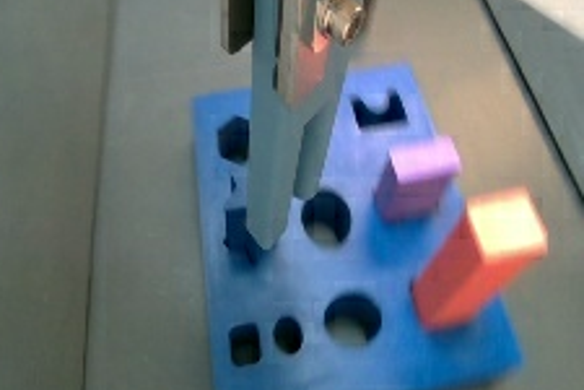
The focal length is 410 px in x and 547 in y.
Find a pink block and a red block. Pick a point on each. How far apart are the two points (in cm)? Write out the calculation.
Pink block: pixel (421, 175), depth ≈ 30.7 cm
Red block: pixel (484, 258), depth ≈ 22.8 cm
Offset across the image ≈ 3.0 cm
Depth offset = 30.7 - 22.8 = 7.9 cm
Straight-line distance = sqrt(offset across the image^2 + depth offset^2) = sqrt(3.0^2 + 7.9^2) = 8.5 cm
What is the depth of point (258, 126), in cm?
18.7
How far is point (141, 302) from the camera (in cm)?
36.6
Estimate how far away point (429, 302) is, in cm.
29.4
